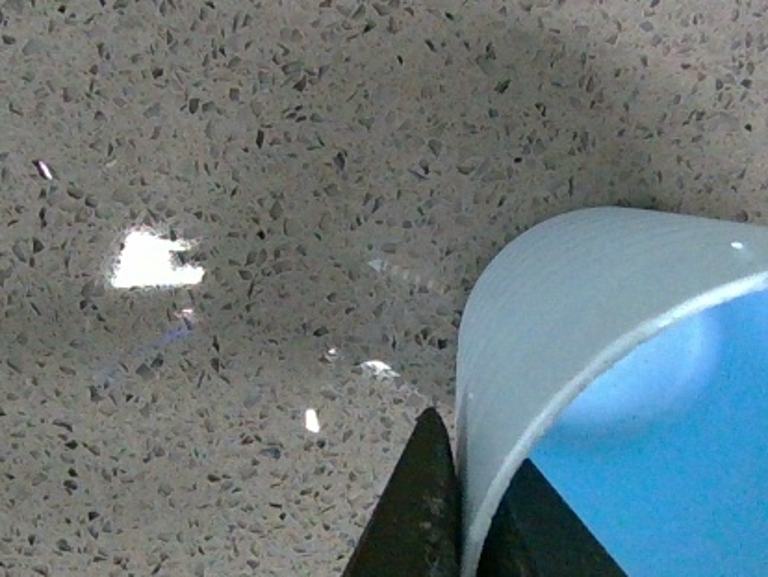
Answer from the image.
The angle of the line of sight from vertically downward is 15°.
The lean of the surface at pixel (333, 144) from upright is 90°.
